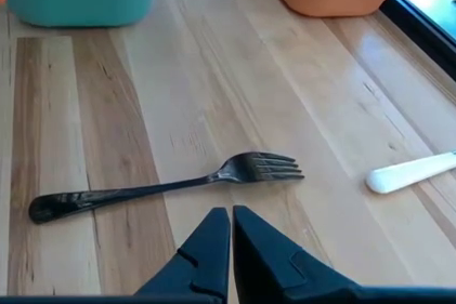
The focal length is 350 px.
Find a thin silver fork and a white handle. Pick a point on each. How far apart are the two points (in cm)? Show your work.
Thin silver fork: pixel (250, 167), depth ≈ 23.1 cm
White handle: pixel (388, 179), depth ≈ 24.7 cm
Gap in the image plane ≈ 10.0 cm
Depth gap = 24.7 - 23.1 = 1.6 cm
Total distance = √(gap in the image plane² + depth gap²) = √(10.0² + 1.6²) = 10.1 cm
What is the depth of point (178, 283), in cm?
6.0
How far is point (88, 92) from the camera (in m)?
0.266
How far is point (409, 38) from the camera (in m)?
0.393
